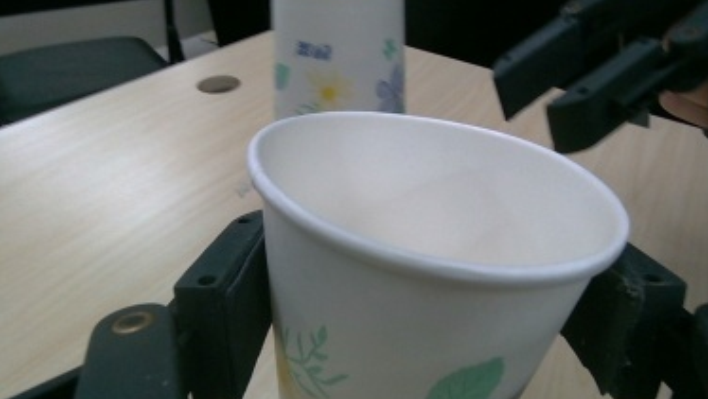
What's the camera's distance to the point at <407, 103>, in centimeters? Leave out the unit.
46.8
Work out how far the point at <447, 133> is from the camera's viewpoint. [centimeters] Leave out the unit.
9.5
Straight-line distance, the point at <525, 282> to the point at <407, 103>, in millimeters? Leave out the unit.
437
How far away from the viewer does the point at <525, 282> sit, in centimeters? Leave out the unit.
4.9
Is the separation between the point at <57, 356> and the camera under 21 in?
Yep.
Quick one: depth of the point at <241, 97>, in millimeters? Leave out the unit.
468
